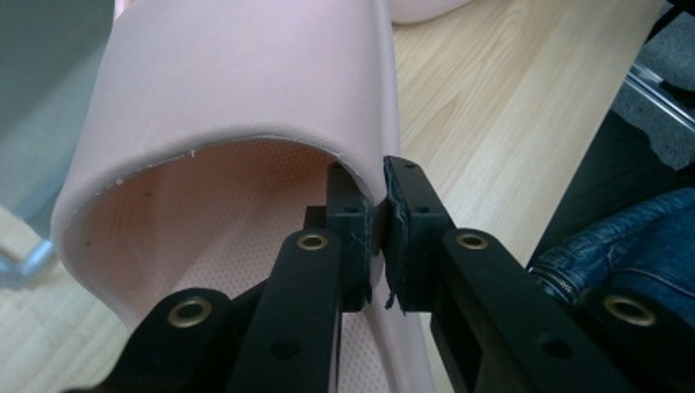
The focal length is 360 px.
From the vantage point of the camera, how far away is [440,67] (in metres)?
0.307

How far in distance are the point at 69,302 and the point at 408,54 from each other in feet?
1.025

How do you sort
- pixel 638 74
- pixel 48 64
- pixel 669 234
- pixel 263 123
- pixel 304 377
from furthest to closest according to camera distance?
1. pixel 638 74
2. pixel 669 234
3. pixel 48 64
4. pixel 263 123
5. pixel 304 377

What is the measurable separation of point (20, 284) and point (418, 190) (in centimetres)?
27.3

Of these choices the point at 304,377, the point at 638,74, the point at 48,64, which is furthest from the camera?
the point at 638,74

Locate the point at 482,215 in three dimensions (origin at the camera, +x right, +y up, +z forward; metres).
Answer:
(0.109, -0.015, 0.286)

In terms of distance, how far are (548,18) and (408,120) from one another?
0.180 m

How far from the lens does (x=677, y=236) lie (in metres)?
0.298

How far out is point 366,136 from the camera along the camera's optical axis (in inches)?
3.97

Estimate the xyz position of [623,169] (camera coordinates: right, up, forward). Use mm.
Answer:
(305, 30, 390)

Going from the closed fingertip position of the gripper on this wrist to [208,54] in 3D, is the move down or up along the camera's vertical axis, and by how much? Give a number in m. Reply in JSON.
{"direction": "up", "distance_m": 0.034}

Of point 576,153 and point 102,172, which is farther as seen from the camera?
point 576,153

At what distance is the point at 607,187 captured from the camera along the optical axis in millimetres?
377

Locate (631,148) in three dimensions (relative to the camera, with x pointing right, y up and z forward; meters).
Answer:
(0.327, 0.056, 0.405)

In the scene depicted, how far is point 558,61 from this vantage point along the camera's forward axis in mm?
327

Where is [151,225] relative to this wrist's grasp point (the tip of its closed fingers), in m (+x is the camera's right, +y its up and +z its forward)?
(-0.086, -0.016, 0.038)

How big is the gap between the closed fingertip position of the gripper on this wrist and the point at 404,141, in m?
0.190

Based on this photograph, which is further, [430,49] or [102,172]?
[430,49]

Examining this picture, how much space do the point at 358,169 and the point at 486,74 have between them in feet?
0.880

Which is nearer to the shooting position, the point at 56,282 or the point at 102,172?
the point at 102,172

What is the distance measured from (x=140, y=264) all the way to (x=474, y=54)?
0.996ft

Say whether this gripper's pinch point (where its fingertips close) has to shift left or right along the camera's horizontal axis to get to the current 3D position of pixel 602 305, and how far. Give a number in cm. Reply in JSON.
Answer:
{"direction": "right", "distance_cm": 4.0}

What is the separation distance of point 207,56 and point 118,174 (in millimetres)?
38

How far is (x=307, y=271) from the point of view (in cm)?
6.9

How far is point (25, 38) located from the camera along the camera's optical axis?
0.260 metres

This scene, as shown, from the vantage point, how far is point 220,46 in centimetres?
9.7

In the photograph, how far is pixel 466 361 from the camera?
0.229 feet
